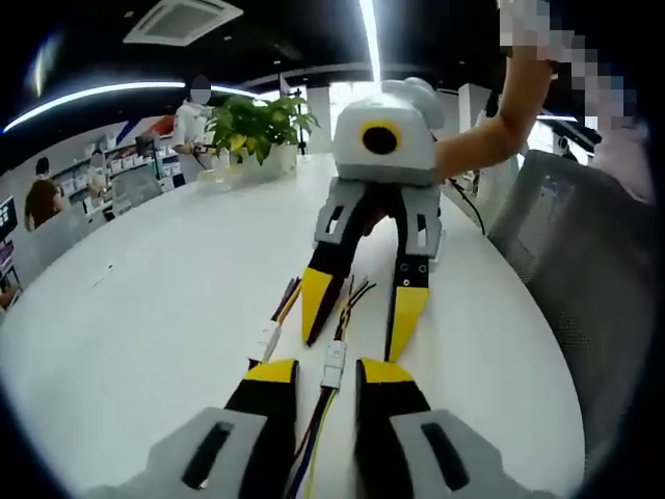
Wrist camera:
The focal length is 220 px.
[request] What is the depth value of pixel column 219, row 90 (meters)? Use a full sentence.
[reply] The camera sees pixel column 219, row 90 at a depth of 3.940 m.
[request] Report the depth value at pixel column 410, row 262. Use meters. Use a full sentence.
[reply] Pixel column 410, row 262 is at a depth of 0.139 m.
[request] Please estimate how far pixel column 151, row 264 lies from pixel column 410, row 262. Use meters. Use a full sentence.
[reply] A straight line from pixel column 151, row 264 to pixel column 410, row 262 would be 0.333 m long.
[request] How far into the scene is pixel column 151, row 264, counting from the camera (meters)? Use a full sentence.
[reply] In this image, the depth of pixel column 151, row 264 is roughly 0.242 m.
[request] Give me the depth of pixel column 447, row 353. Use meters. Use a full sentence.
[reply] Along the camera's viewing axis, pixel column 447, row 353 is 0.125 m out.
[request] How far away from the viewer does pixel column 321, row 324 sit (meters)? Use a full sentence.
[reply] The camera is separated from pixel column 321, row 324 by 0.150 m.
